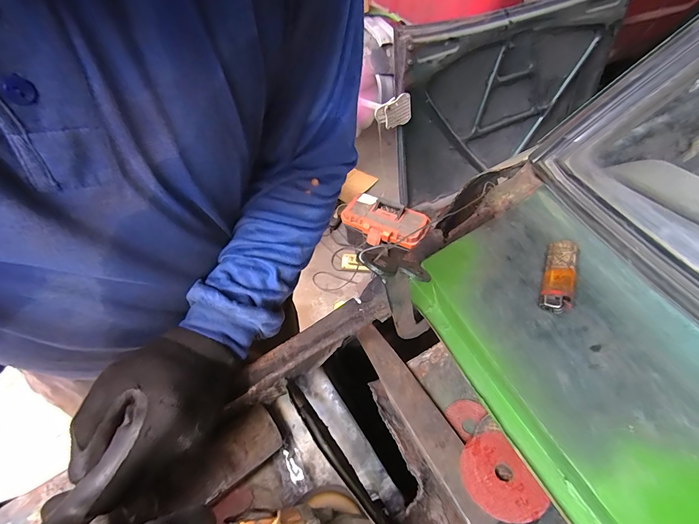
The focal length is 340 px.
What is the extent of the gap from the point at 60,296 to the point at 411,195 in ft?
4.910

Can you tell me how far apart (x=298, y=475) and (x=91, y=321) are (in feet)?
0.756

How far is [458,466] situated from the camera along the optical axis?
13.50 inches

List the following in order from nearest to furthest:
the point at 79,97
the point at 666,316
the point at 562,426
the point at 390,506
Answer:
1. the point at 79,97
2. the point at 562,426
3. the point at 666,316
4. the point at 390,506

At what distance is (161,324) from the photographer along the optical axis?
1.008 ft

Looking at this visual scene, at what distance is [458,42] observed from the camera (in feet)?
4.015

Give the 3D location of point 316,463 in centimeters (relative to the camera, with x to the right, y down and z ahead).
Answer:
(-3.2, 20.0, 33.2)

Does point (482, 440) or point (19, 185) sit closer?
point (19, 185)

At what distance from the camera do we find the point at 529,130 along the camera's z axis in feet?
5.442

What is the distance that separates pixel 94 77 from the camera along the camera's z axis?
0.166m

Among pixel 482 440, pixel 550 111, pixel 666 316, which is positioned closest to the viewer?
pixel 666 316

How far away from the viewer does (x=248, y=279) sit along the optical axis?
0.322 meters

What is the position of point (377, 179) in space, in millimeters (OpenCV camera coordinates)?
(157, -459, 1873)

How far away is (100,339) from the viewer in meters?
0.283

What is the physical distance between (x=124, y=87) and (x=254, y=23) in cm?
8.1

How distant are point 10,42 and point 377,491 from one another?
15.72 inches

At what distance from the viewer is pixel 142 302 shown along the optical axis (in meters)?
0.283

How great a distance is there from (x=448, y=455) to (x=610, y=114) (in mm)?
396

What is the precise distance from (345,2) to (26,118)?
20.9cm

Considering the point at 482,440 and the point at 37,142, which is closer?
the point at 37,142

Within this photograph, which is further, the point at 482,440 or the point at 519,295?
the point at 482,440

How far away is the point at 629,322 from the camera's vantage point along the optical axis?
0.900ft

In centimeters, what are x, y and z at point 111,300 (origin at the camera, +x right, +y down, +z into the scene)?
(-18.9, 3.1, 26.6)
